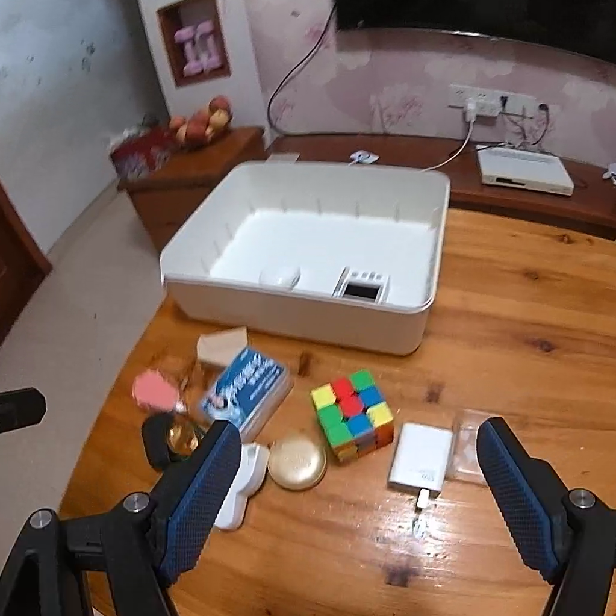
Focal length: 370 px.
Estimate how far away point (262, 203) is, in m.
0.532
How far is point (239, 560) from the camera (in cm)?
25.5
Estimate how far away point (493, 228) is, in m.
0.490
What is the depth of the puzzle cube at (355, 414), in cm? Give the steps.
True size ≈ 5.2 cm
Opposite edges: (323, 429), (384, 401)
Apparent size = √((384 - 323)² + (429 - 401)²) = 67 px
Depth = focal length · true size / apparent size = 370 · 5.2 / 67 = 28.7 cm
